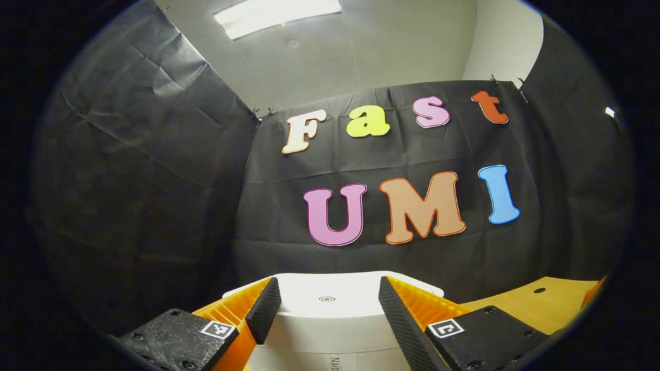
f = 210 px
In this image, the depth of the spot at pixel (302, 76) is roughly 1.804 meters.
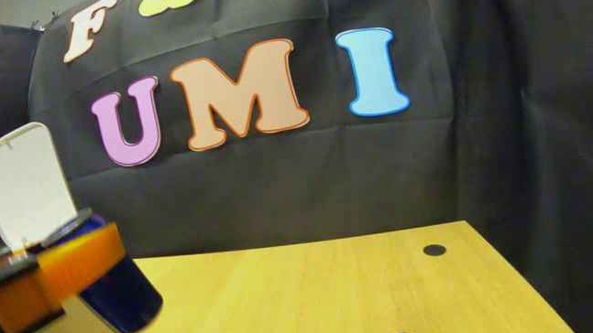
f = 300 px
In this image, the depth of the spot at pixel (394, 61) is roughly 0.757 meters.
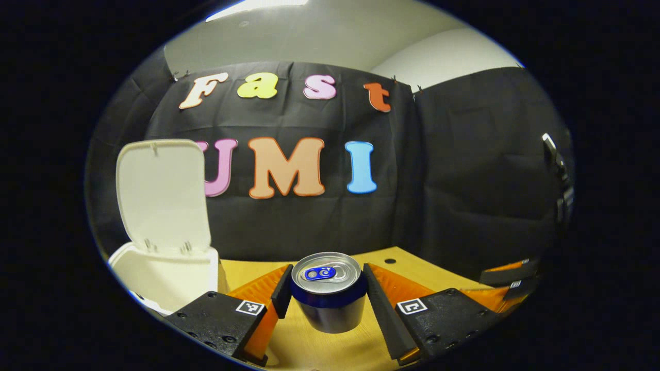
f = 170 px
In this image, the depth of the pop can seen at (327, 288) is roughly 0.099 meters.
